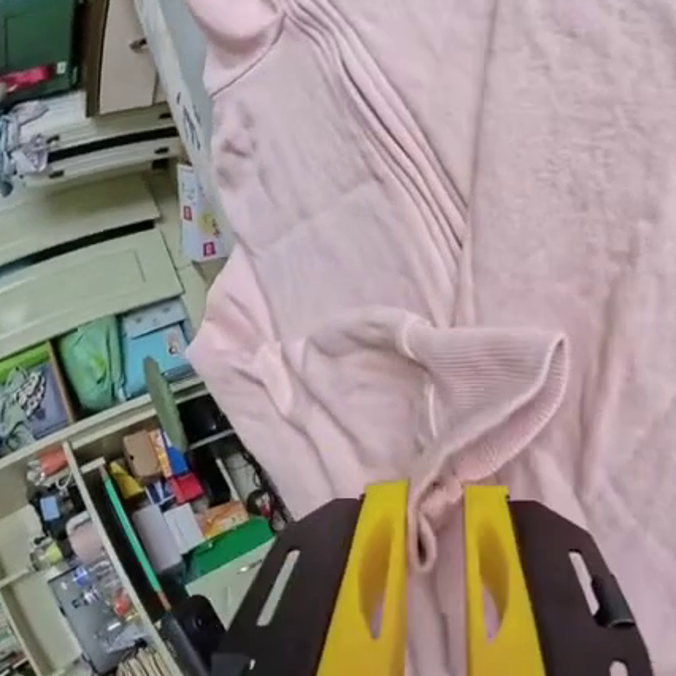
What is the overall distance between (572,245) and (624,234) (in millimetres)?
20

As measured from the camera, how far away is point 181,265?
2.137 m

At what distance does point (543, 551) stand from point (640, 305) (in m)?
0.093

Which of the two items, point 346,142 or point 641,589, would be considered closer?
point 641,589

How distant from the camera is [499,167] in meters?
0.165

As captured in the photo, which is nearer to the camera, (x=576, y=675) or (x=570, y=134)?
(x=576, y=675)

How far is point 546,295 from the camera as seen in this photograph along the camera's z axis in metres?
0.158

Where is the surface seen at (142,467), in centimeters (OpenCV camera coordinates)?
(-86.0, 49.2, 184.0)

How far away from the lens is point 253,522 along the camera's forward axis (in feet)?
6.558

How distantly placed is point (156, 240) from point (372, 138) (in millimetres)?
2128

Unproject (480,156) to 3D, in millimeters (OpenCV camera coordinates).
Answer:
(51, -74, 172)

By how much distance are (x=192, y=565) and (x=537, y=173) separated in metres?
2.031

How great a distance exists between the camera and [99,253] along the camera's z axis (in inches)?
78.96

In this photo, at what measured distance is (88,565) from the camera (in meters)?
1.560

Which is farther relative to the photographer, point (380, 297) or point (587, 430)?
point (380, 297)

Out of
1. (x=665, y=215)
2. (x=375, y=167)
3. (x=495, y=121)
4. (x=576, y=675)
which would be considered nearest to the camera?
(x=576, y=675)

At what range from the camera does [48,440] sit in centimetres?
162.1

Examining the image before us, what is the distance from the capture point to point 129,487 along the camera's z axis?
190.0 centimetres

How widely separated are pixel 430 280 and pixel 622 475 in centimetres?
12.0

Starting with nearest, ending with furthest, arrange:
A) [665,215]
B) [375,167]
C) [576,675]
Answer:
[576,675], [665,215], [375,167]

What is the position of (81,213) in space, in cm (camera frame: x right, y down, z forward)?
(-116.9, -63.6, 198.3)

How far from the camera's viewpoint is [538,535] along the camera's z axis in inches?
3.27

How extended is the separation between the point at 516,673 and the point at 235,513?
2166mm
